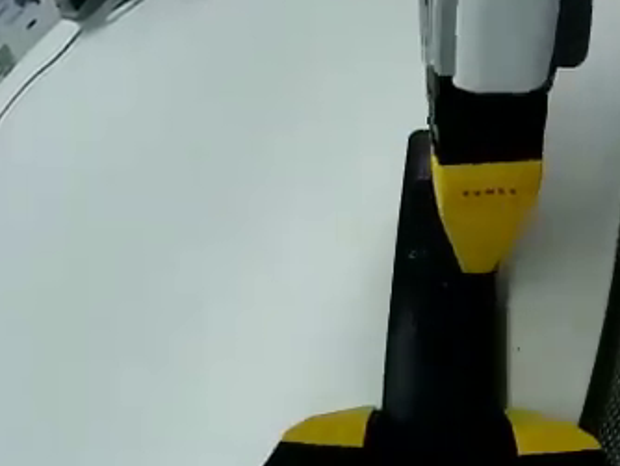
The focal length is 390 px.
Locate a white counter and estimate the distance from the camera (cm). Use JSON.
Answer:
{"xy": [164, 240], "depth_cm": 20.0}

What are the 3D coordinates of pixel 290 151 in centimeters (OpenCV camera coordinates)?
(-1.1, -4.2, 20.5)

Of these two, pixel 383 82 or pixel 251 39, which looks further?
pixel 251 39

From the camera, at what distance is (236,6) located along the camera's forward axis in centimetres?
35.2

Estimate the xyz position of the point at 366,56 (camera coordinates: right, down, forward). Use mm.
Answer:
(31, -114, 237)

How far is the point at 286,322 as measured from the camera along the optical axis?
0.15 metres

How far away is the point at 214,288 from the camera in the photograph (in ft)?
0.57

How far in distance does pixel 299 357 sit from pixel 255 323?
0.97 inches

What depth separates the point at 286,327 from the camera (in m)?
0.15

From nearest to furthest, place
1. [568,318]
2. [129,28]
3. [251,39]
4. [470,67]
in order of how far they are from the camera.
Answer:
[470,67] < [568,318] < [251,39] < [129,28]

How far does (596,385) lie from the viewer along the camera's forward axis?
0.348ft

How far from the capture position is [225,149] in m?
0.22

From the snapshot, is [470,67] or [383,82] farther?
[383,82]

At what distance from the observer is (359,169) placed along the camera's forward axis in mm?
185

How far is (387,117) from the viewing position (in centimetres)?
19.9

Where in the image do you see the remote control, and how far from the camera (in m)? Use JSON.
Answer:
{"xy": [439, 351], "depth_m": 0.119}

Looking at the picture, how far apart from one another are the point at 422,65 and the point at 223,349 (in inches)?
7.52

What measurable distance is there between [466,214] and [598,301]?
0.07 m

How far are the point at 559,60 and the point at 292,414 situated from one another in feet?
0.47
